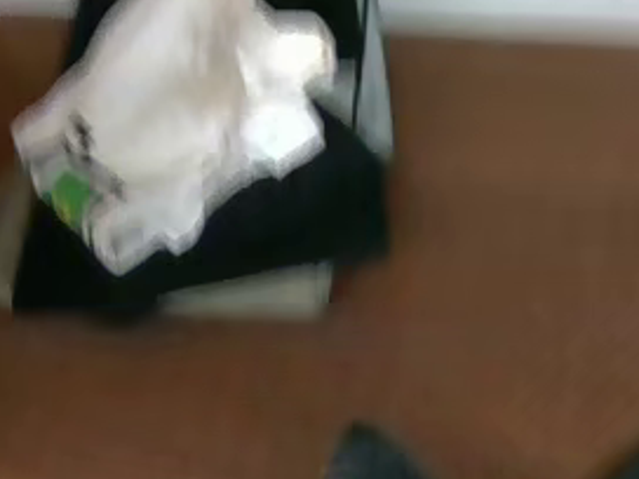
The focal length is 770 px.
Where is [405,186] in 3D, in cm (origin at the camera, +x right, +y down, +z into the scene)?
(6.4, -3.8, 56.1)

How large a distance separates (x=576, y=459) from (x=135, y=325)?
0.31 metres

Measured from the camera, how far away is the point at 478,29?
0.63 metres

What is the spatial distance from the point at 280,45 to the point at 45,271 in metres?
0.23

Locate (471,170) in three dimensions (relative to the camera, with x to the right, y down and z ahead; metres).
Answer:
(0.111, -0.050, 0.557)

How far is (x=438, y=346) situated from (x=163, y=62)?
297mm

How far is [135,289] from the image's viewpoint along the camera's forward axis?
52.0 cm

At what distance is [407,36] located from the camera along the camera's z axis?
25.32 inches

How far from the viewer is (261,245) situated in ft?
1.68

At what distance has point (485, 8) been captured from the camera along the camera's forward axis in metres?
0.61

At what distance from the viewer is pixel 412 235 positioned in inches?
21.16

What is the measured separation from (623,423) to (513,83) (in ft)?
0.92

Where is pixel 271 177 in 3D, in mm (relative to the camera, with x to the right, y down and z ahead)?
(-32, -41, 520)

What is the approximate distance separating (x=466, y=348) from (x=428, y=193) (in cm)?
12.6

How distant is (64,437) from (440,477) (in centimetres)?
25.2

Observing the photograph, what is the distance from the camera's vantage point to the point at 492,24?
2.027 feet

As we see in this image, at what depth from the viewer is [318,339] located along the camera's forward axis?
511 mm

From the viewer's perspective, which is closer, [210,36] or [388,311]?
[388,311]

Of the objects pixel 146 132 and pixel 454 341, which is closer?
pixel 454 341

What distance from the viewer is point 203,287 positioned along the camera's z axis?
1.693ft
